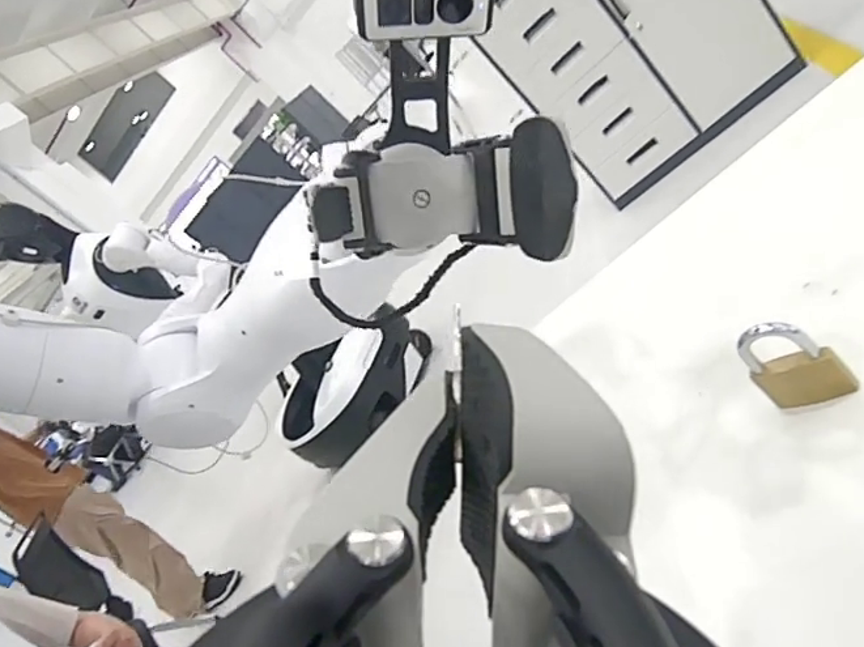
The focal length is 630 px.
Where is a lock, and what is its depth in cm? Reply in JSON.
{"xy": [795, 369], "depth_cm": 33.1}
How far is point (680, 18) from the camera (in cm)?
186.8
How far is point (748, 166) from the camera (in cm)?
53.4
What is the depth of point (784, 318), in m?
0.40
